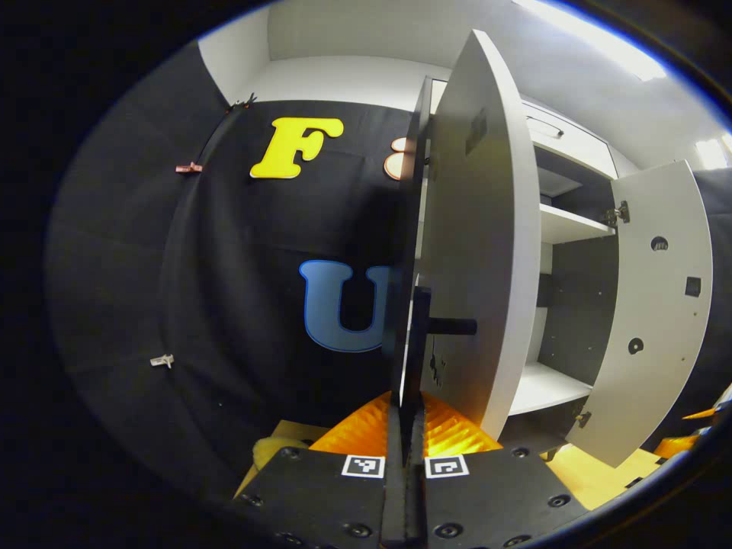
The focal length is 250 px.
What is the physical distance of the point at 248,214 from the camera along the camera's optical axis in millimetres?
592

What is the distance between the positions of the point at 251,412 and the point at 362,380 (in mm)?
389

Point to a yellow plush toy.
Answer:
(269, 450)

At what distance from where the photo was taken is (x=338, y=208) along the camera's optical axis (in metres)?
0.610

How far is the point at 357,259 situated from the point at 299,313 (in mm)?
215

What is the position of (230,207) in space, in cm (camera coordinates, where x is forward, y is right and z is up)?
(58.8, -38.7, 21.1)

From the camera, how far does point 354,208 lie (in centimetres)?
61.3

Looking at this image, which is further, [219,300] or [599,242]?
[219,300]

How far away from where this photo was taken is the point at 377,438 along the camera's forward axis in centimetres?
8.1

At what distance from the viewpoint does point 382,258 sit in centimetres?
61.6

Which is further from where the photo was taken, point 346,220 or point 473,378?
point 346,220

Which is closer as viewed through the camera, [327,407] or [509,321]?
[509,321]

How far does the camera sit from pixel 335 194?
609mm

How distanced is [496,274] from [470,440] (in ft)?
0.289

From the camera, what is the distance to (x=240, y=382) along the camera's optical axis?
1.921ft

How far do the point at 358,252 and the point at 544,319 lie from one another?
21.96 inches

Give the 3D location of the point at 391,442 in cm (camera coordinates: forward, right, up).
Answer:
(7.8, 0.7, -7.9)

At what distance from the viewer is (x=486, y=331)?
0.108m
